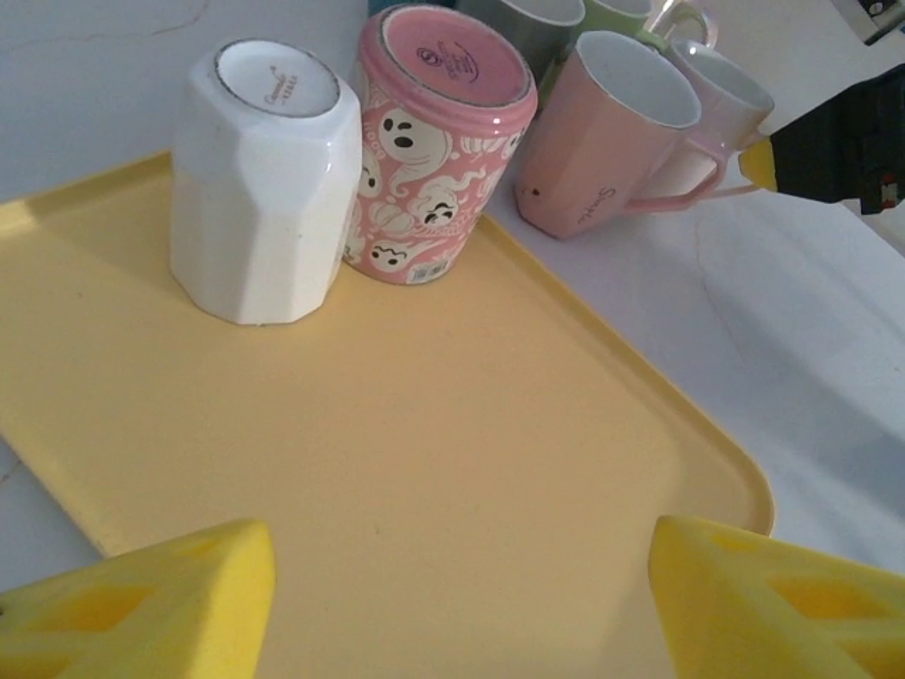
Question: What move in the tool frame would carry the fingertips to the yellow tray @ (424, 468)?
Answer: left 1.6 cm / down 10.0 cm / forward 14.4 cm

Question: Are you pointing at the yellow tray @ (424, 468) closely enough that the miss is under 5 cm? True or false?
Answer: false

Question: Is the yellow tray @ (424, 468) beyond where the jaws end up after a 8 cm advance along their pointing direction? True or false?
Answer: true

